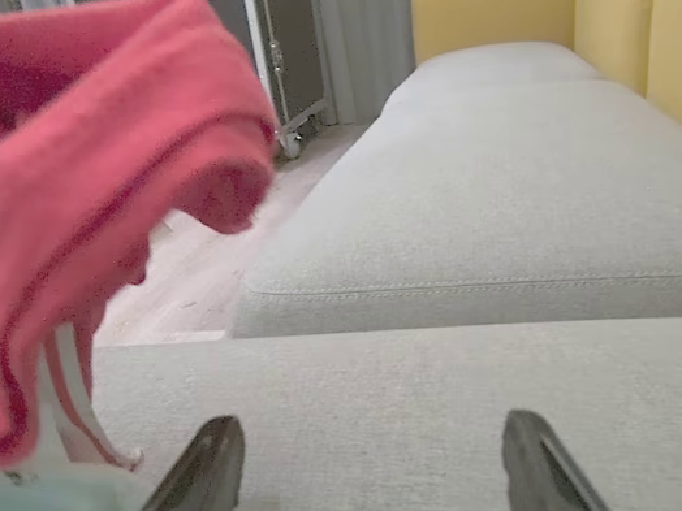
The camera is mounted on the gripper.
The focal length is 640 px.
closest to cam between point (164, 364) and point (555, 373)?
Point (555, 373)
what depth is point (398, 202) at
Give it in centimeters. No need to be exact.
70 centimetres
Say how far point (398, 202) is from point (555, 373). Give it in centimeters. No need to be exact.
40 centimetres
